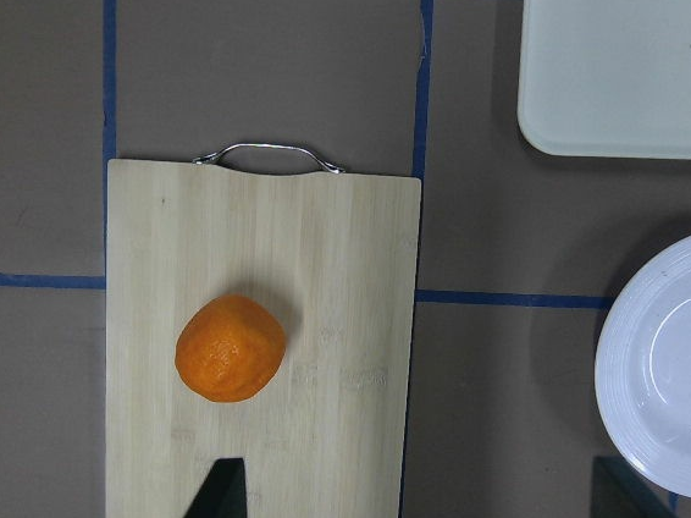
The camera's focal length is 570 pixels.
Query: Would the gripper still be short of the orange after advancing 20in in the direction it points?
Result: No.
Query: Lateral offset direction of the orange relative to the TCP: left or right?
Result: Left.
